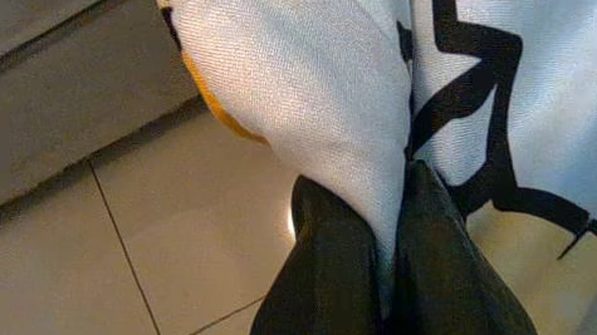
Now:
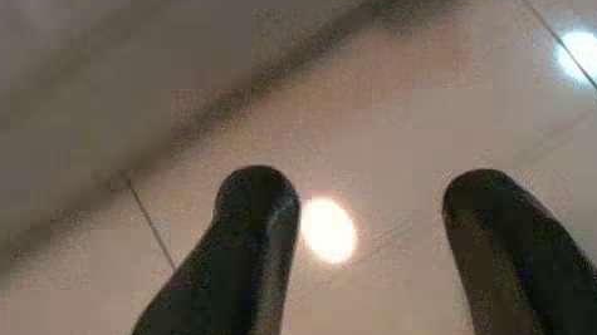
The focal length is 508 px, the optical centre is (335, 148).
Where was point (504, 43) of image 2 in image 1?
hidden
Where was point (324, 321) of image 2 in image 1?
out of view
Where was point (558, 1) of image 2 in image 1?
hidden
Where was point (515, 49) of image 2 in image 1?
hidden
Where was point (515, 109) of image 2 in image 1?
hidden
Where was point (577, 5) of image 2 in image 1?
hidden
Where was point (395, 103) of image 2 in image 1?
hidden
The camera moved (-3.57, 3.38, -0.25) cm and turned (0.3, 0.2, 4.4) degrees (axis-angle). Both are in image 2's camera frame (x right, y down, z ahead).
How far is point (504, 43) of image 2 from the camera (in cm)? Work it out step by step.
In image 1: hidden, so can't triangulate
Depth ≈ 60.8 cm
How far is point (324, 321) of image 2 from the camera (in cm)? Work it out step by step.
In image 1: out of view, so can't triangulate
Depth ≈ 60.4 cm
